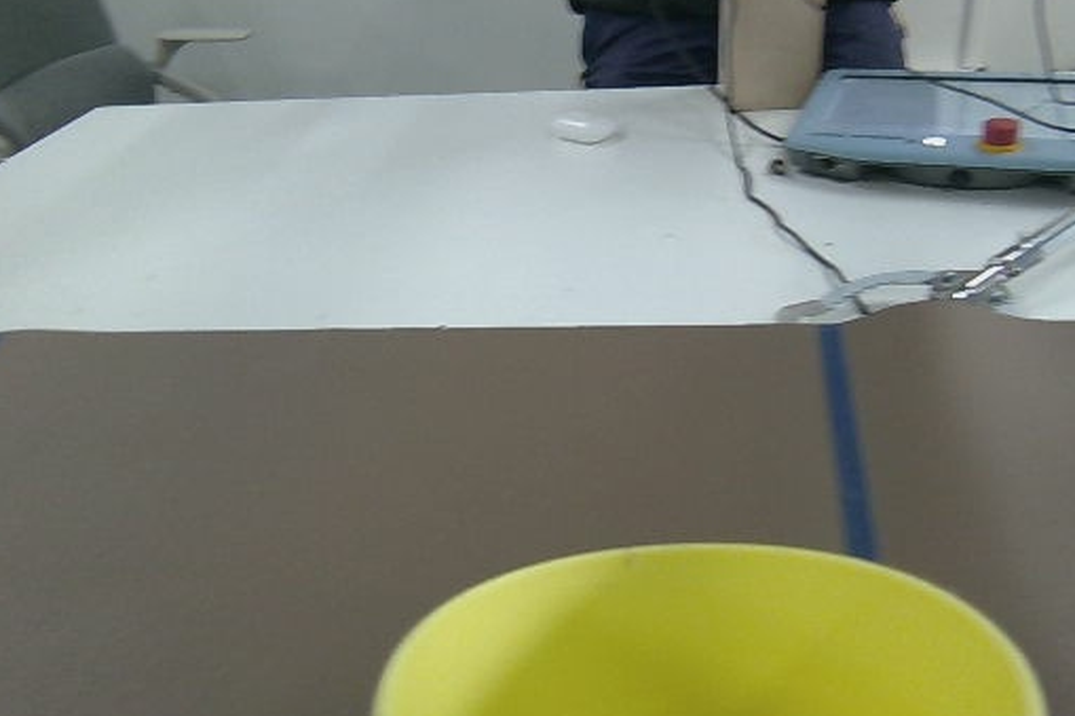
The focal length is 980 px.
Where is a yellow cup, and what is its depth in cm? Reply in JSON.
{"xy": [695, 695], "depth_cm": 14.2}
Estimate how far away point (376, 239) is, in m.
0.697
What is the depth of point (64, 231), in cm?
73.1
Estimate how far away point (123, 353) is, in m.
0.446
